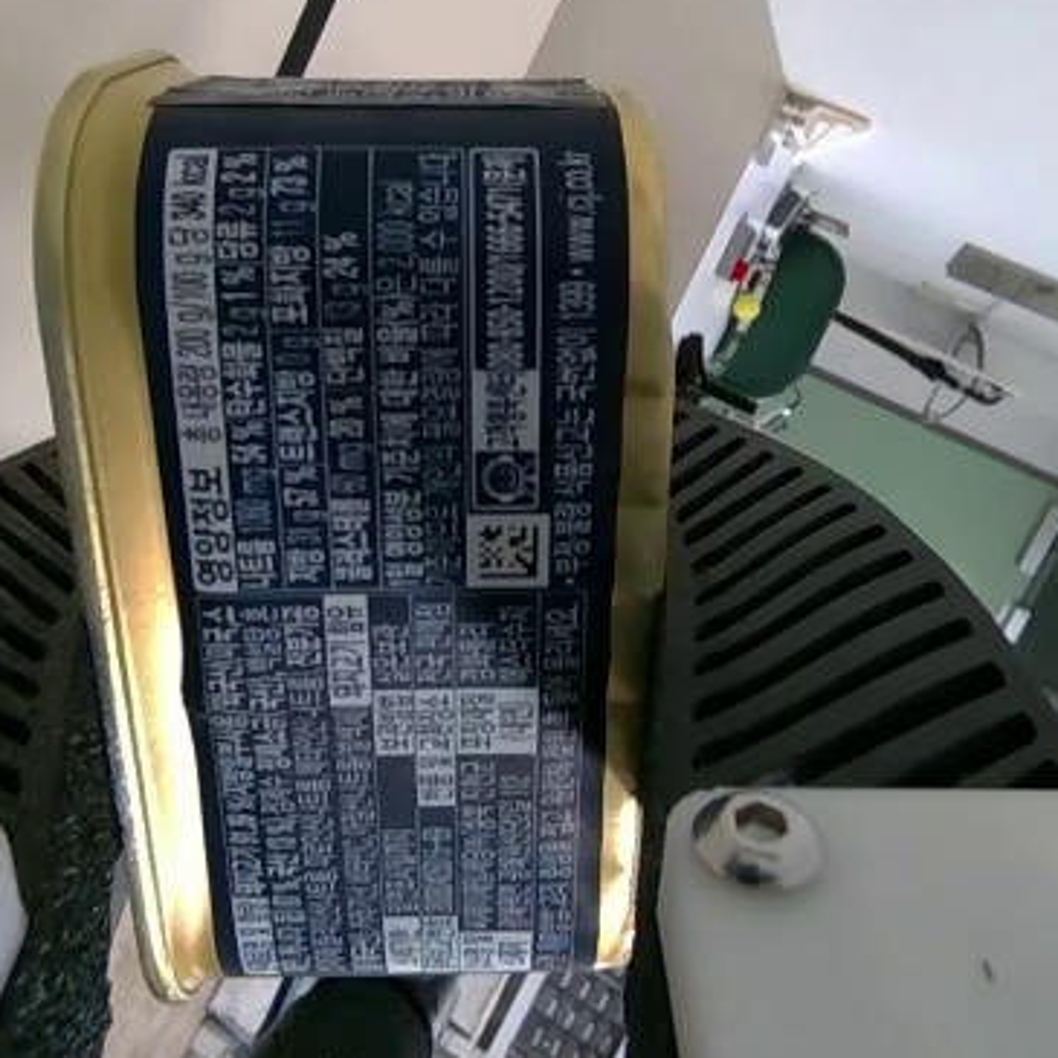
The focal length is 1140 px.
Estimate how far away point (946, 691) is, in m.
0.086
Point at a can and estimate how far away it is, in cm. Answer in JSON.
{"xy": [381, 508], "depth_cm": 9.4}
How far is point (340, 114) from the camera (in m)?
0.089
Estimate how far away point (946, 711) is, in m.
0.087
